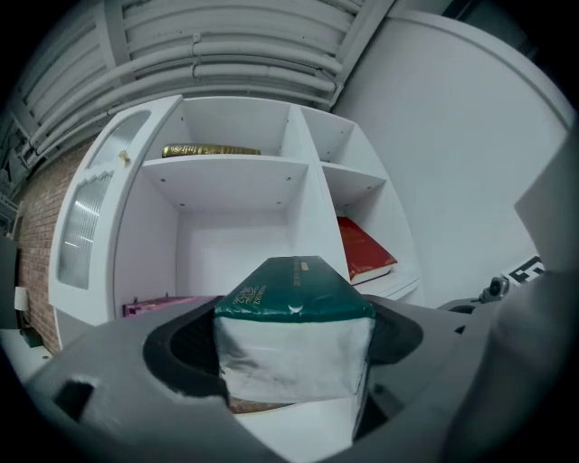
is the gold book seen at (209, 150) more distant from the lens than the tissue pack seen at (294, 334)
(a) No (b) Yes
b
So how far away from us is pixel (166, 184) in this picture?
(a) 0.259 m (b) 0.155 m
a
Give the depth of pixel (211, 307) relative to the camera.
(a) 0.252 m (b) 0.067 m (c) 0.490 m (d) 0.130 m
b
